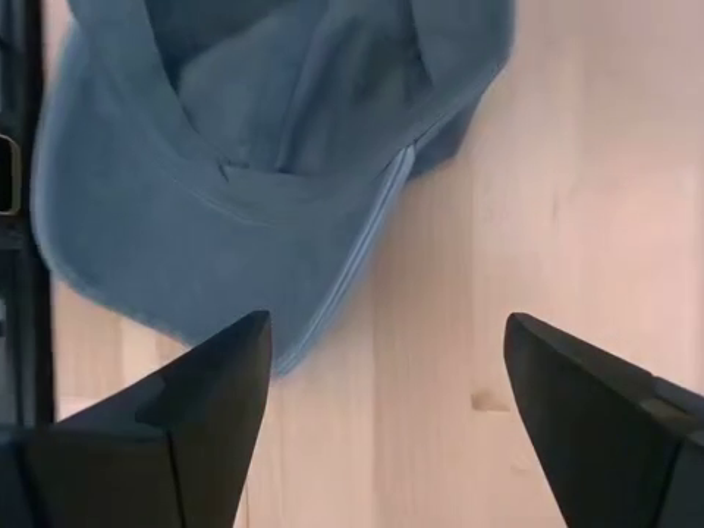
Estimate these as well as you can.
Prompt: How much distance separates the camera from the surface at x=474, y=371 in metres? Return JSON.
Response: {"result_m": 0.223}

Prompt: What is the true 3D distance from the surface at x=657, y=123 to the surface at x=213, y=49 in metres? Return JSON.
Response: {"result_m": 0.199}

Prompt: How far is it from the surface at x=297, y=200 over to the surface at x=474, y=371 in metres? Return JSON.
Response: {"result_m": 0.114}

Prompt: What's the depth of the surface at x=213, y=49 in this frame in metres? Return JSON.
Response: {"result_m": 0.218}

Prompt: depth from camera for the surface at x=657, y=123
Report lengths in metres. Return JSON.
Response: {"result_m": 0.204}

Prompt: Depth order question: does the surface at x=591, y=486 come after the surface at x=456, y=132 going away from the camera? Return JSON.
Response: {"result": false}

